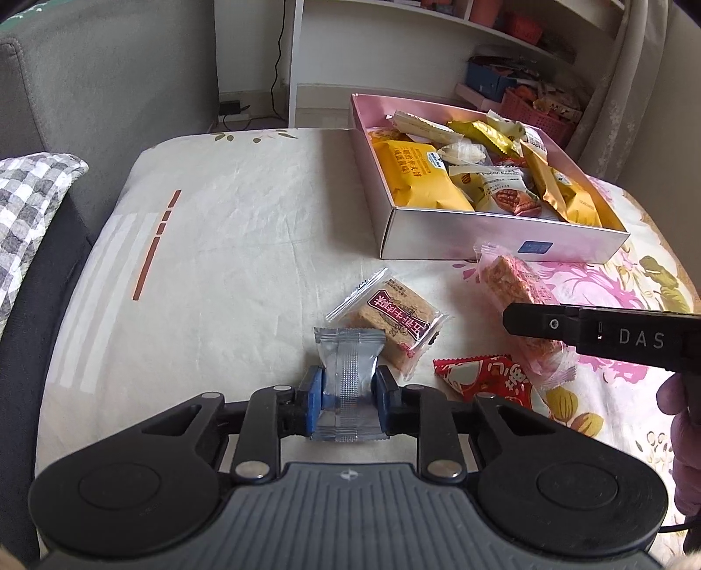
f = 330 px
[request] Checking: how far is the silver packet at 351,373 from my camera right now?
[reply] 14.5 centimetres
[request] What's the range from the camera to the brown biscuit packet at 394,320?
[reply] 17.3 centimetres
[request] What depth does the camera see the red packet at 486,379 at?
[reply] 15.9 centimetres
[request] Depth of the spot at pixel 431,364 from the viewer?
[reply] 18.2 centimetres
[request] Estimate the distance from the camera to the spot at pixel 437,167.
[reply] 23.0 centimetres
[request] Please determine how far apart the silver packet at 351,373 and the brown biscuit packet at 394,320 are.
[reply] 4.3 centimetres
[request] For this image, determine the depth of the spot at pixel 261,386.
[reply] 16.2 centimetres
